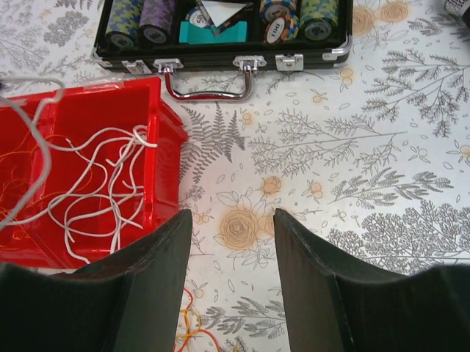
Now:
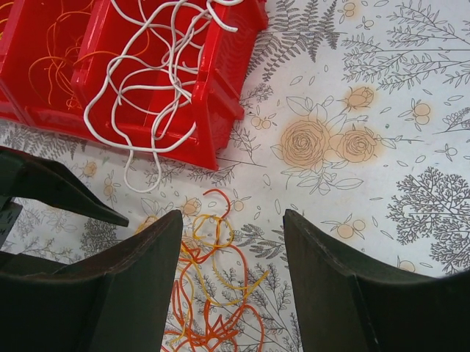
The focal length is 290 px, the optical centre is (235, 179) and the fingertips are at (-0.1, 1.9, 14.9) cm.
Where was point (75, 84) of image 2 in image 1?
[27, 226]
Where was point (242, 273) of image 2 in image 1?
out of view
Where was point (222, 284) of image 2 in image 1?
out of view
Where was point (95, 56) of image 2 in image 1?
[45, 200]
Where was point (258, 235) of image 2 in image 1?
[221, 315]
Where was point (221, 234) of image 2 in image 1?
[190, 322]
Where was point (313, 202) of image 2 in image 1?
[257, 275]
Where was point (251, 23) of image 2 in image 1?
[174, 139]
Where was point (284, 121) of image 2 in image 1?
[219, 213]
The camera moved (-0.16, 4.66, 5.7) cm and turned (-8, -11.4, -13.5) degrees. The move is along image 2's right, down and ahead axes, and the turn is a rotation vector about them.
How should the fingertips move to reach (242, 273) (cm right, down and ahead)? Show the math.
In image 1: out of view, so can't triangulate
Depth ≈ 24.2 cm
Right of the camera ≈ 0.6 cm
Down from the camera ≈ 8.0 cm
Offset = (right, down, depth) - fingertips = (0.6, 8.0, 24.2) - (-0.1, 1.9, 14.9) = (0.7, 6.1, 9.3) cm
Between the fingers? no
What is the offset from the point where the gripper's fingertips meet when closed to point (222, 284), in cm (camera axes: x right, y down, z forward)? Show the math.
In image 1: out of view, so can't triangulate
Depth ≈ 24.7 cm
Right of the camera ≈ -1.1 cm
Down from the camera ≈ 9.1 cm
Offset = (right, down, depth) - fingertips = (-1.1, 9.1, 24.7) - (-0.1, 1.9, 14.9) = (-1.0, 7.2, 9.8) cm
Between the fingers? no
